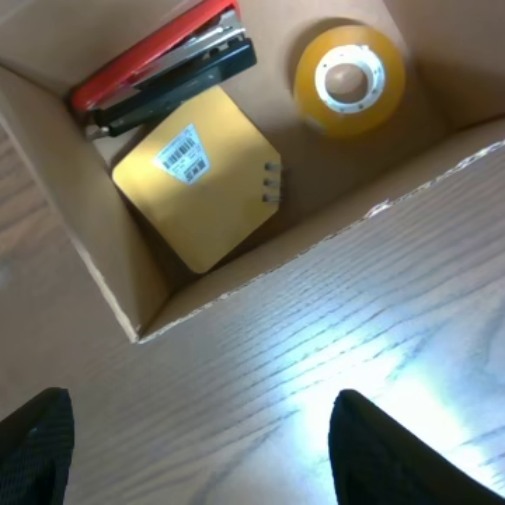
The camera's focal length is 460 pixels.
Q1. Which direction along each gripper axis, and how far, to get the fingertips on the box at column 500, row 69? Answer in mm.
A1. Go 129 millimetres to the right, 58 millimetres up and 136 millimetres forward.

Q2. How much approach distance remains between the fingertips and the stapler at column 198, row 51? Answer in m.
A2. 0.192 metres more.

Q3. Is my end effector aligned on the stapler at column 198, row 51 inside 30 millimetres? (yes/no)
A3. No

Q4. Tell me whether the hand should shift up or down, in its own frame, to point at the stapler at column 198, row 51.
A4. Move up.

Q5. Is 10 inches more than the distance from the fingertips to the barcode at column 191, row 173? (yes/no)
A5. Yes

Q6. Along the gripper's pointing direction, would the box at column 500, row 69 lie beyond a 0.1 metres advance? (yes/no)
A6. Yes

